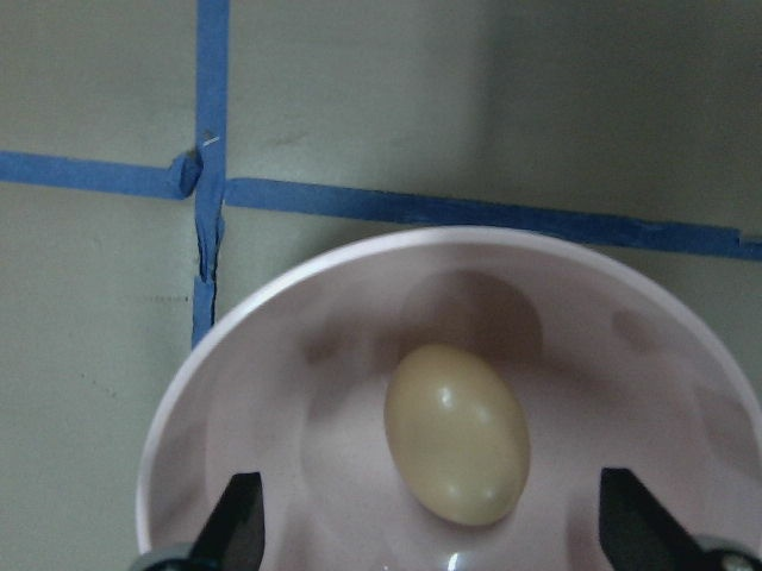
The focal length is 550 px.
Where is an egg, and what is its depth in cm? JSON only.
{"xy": [454, 416], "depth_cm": 16.0}
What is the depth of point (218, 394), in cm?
15.5
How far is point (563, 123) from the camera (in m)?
0.173
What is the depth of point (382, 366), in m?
0.184
